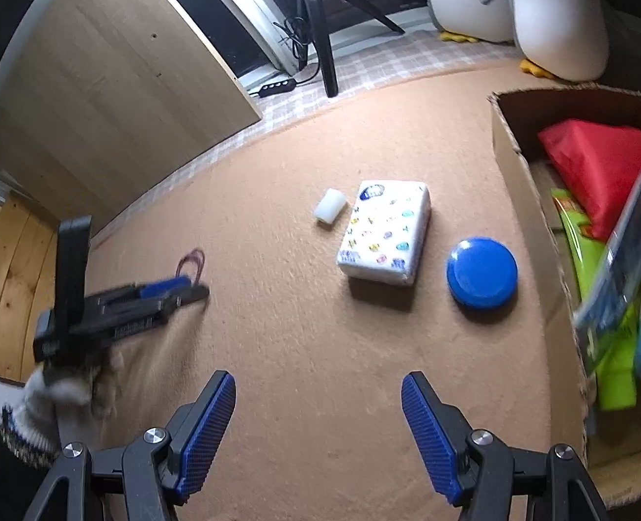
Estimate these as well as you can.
Q1. Find out if pixel (390, 236) is farther than 50 centimetres from the camera
[a] No
[b] Yes
A1. [a]

Q2. Note to self: check how much farther pixel (163, 364) is from the camera than pixel (319, 488).
[a] 7.7 centimetres
[b] 11.9 centimetres
A2. [b]

Q3. If you measured from the camera, how much farther would pixel (290, 68) be than pixel (472, 264)?
[a] 24.6 centimetres
[b] 60.8 centimetres
[c] 38.7 centimetres
[d] 15.7 centimetres
A3. [a]

Q4. Depth ordering question: pixel (153, 346) in front of pixel (474, 199) relative to the camera?
[a] No
[b] Yes
A4. [a]

Q5. how far pixel (390, 236) from pixel (153, 346)
[a] 29.2 centimetres
[b] 59.7 centimetres
[c] 14.3 centimetres
[d] 7.0 centimetres
A5. [a]

Q6. What is the true 3D distance from pixel (472, 264) to pixel (290, 68)?
[a] 29.7 centimetres
[b] 43.2 centimetres
A6. [b]

